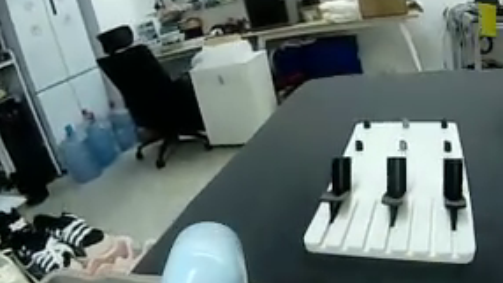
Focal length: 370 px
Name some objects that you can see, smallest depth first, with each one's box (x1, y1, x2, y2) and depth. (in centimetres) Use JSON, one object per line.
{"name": "black cylindrical tool", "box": [443, 158, 466, 230], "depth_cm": 29.8}
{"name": "black cylindrical tool", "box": [382, 156, 406, 227], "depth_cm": 34.0}
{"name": "white cabinet", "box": [190, 51, 276, 146], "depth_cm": 248.7}
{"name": "black office chair", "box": [97, 26, 211, 169], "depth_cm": 269.7}
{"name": "blue water jug", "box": [60, 125, 102, 183], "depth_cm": 290.2}
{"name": "blue water jug", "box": [84, 111, 120, 167], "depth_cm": 307.3}
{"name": "blue water jug", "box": [109, 107, 137, 149], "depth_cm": 329.6}

